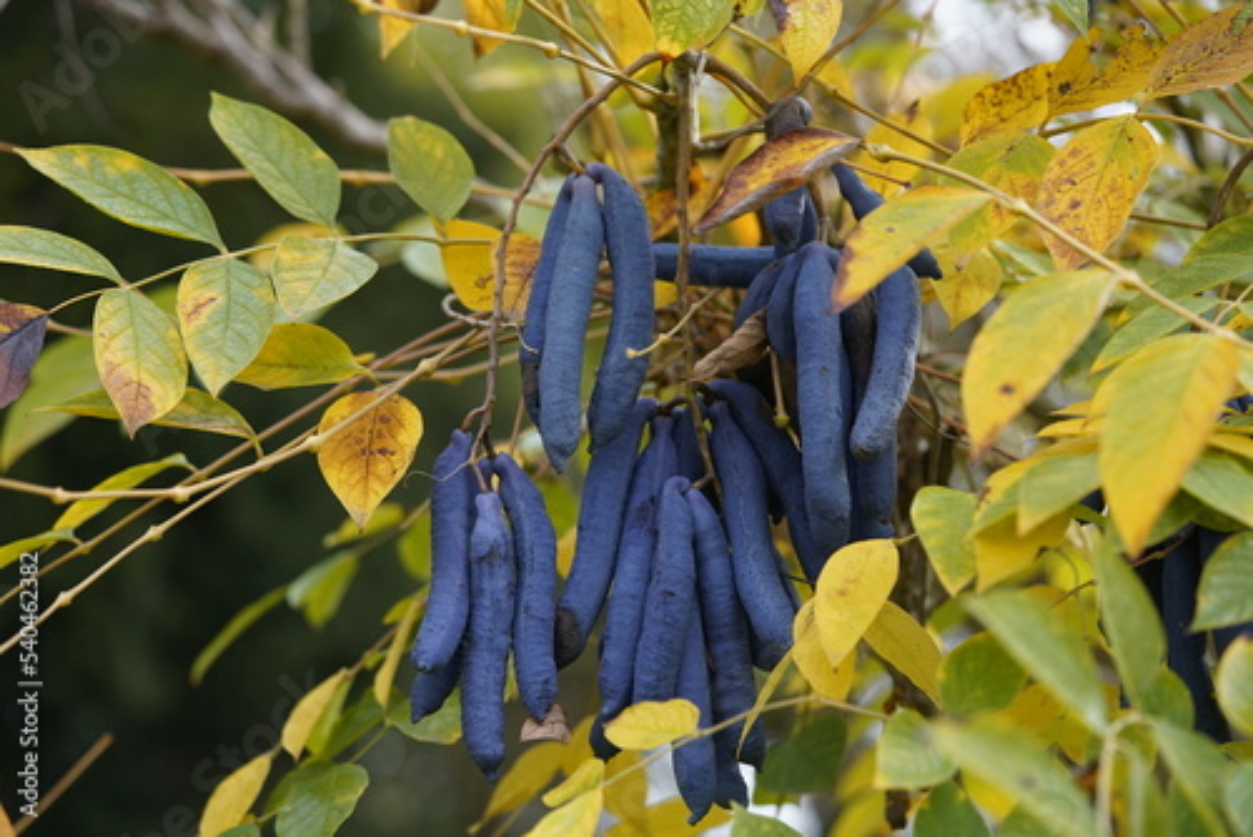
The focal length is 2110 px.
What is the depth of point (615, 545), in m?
0.71
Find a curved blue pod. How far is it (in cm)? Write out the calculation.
Location: (823, 407)
Edge pixels: (813, 251), (830, 552)
Size in pixels = sqrt((830 - 813)^2 + (552 - 251)^2) = 301 px
Physical size: about 9.8 cm
Distance from the camera = focal length * physical size / size in pixels = 2110 * 9.8 / 301 = 68.7 cm
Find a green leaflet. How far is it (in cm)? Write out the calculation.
Location: (129, 189)
Edge pixels: (18, 149), (224, 244)
Size in pixels = sqrt((224 - 18)^2 + (244 - 149)^2) = 227 px
Physical size: about 8.4 cm
Distance from the camera = focal length * physical size / size in pixels = 2110 * 8.4 / 227 = 78.1 cm
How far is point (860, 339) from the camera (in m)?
0.71
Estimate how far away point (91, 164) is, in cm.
77.8
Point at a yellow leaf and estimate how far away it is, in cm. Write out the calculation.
Location: (1159, 424)
Edge pixels: (1123, 545), (1196, 334)
Size in pixels = sqrt((1196 - 1123)^2 + (545 - 334)^2) = 223 px
Physical size: about 6.1 cm
Distance from the camera = focal length * physical size / size in pixels = 2110 * 6.1 / 223 = 57.7 cm
